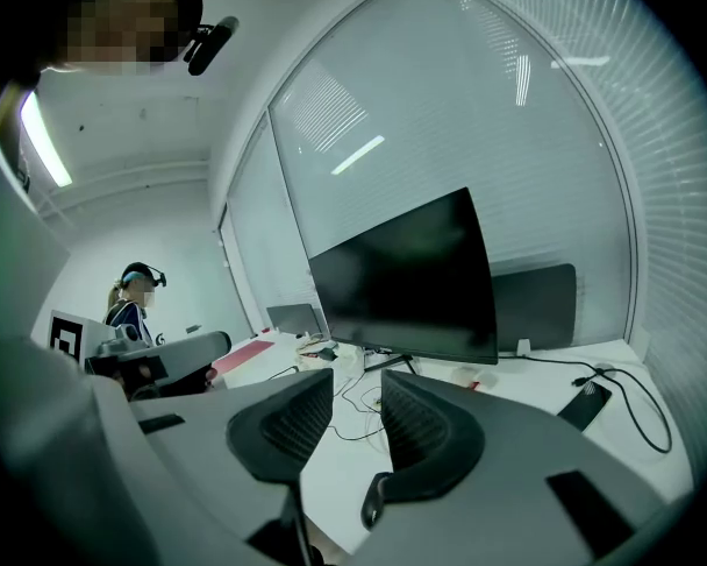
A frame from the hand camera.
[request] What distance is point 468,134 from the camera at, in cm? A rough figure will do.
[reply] 34 cm
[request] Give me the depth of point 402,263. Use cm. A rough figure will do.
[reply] 40 cm
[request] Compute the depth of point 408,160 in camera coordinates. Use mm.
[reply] 476 mm
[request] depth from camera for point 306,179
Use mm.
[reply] 788 mm
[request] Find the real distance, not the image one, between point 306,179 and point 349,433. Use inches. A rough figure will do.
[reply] 40 in
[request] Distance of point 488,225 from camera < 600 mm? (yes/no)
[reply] yes
